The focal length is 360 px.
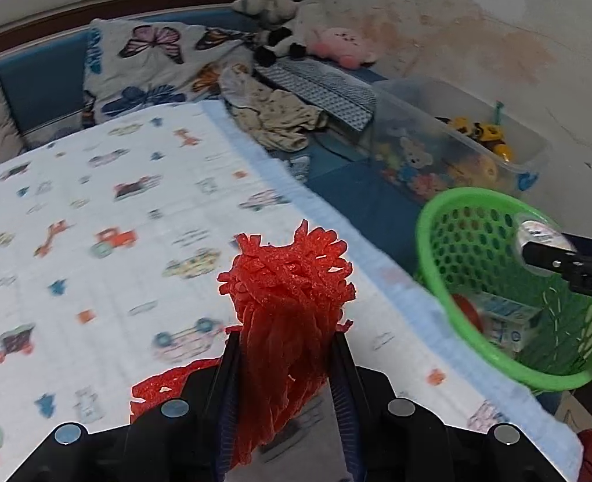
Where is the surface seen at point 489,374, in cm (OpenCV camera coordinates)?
(15.0, 10.1, 23.3)

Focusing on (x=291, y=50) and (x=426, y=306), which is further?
(x=291, y=50)

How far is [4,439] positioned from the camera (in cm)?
15.2

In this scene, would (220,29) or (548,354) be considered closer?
(548,354)

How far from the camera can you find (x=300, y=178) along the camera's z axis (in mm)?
879

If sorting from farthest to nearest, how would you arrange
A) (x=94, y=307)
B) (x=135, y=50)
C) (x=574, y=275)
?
1. (x=135, y=50)
2. (x=94, y=307)
3. (x=574, y=275)

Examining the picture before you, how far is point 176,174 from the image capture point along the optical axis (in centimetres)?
37.8

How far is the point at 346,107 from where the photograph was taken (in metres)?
1.010

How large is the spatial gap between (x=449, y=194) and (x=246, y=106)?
2.653 feet

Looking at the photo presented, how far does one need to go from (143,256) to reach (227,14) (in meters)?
1.221

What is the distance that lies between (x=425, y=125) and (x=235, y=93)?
0.589 m

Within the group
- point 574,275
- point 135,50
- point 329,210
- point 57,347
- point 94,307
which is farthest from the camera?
point 135,50

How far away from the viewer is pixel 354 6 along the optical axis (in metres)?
1.063

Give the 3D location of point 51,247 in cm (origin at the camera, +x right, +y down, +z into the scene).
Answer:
(-22.9, 0.5, 28.0)

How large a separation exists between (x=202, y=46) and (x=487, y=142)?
3.010 ft

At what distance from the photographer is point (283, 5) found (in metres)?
1.088

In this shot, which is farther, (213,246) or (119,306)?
(213,246)

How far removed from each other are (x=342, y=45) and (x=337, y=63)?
0.227 ft

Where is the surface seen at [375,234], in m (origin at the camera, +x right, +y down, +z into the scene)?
(0.176, -0.015, 0.783)

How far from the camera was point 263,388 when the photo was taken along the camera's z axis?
105mm

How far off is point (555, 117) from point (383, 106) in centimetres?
47.8

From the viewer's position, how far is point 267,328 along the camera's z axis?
0.107m

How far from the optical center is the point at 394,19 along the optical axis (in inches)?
38.47
